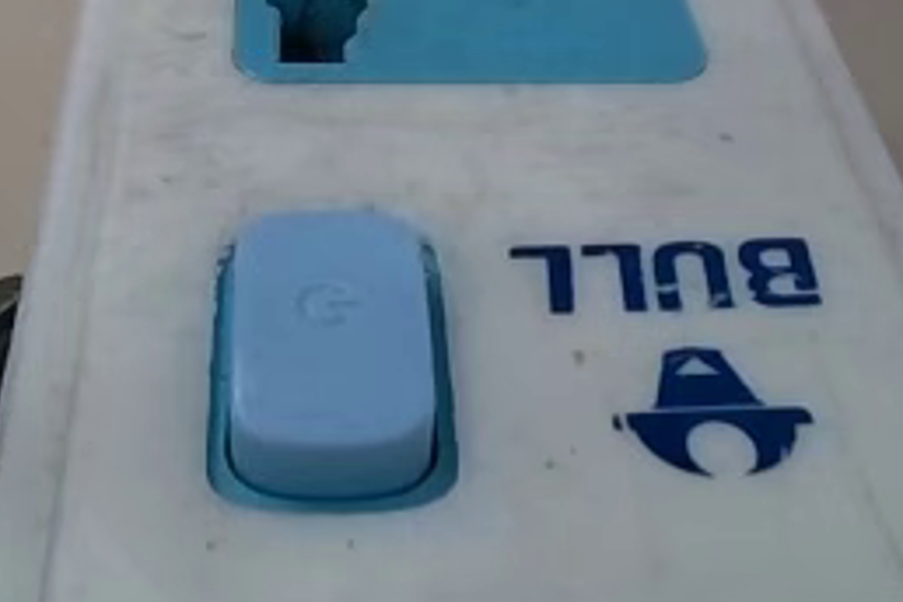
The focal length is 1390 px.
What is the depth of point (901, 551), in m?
0.064
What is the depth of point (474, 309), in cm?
7.4
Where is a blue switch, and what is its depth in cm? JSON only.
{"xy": [334, 362], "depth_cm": 6.7}
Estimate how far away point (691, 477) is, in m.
0.067
